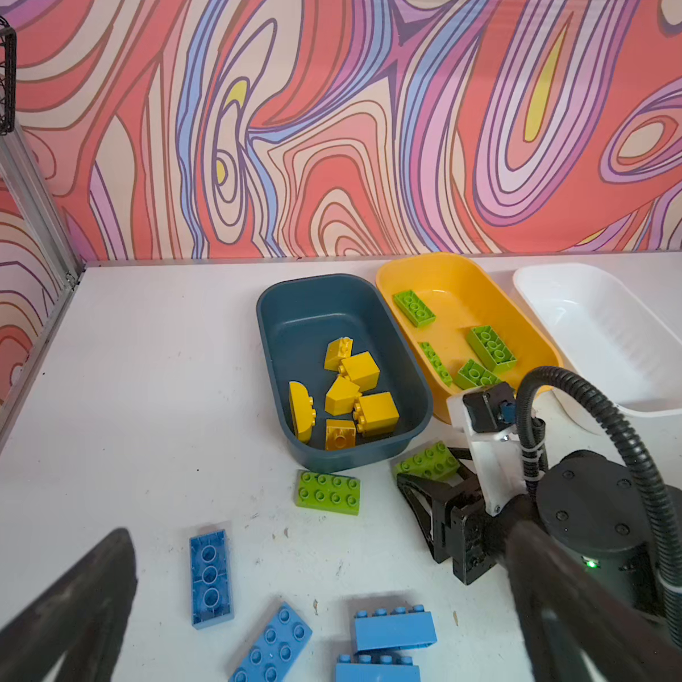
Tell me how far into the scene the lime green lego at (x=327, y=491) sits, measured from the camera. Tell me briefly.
39.0 cm, roughly.
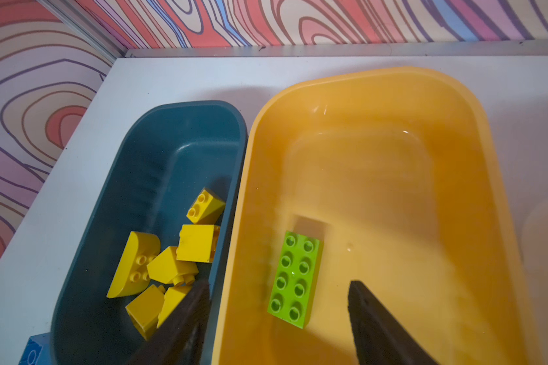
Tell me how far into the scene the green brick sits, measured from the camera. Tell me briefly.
18.1 cm, roughly.
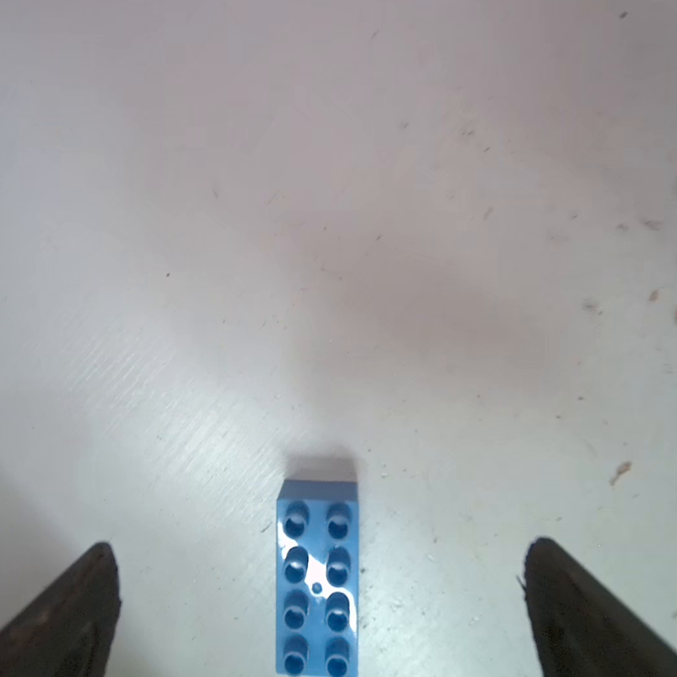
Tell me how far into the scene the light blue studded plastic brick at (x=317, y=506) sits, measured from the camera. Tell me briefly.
16.4 cm, roughly.
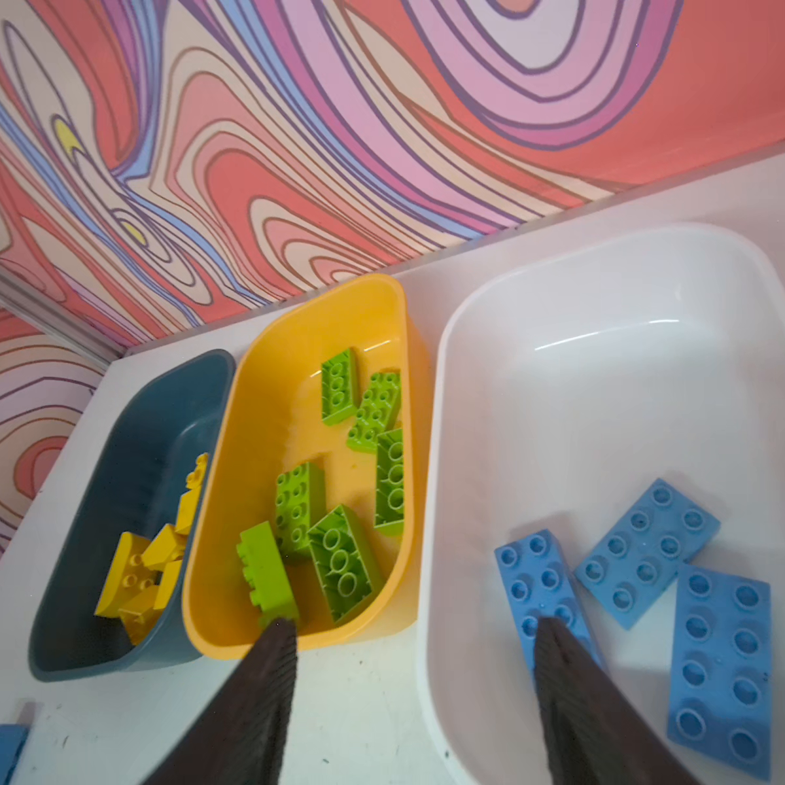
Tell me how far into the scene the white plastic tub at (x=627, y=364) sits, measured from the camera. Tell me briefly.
27.2 cm, roughly.
